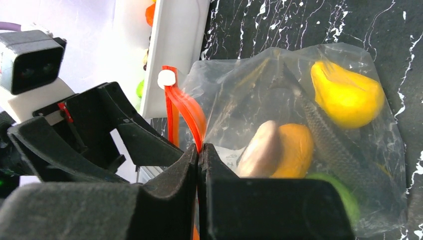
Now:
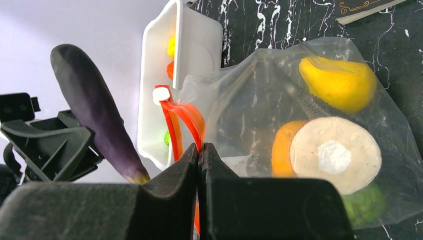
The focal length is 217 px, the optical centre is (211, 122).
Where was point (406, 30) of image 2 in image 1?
[404, 12]
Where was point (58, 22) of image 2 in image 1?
out of view
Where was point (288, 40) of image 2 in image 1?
[283, 2]
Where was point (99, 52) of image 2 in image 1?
out of view
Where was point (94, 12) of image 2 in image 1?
out of view
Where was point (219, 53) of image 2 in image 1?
[207, 4]
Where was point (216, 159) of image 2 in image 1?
on the gripper
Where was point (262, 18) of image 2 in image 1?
out of view
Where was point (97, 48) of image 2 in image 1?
out of view
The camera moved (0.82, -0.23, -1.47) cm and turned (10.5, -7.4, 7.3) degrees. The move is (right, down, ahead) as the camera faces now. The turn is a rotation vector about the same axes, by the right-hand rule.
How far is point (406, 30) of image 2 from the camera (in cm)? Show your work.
Same point in image 1: (404, 12)
Lens distortion: small
Without the rotation = (404, 12) rotated by (-10.5, 7.4, -7.3) degrees = (425, 22)
Shift in x = 425 − 406 = 19 px
Pixels from centre = 425 − 211 = 214 px
Depth = (focal length × move right − pixels from centre × move ahead) ÷ shift = (217 × 0.82 − 214 × (-1.47)) ÷ 19 = (177.94 − (-314.58)) ÷ 19 = 492.52 ÷ 19 = 25.9 cm
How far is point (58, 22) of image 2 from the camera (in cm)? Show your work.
Same point in image 1: out of view, so can't triangulate
Estimated depth ≈ 63.0 cm
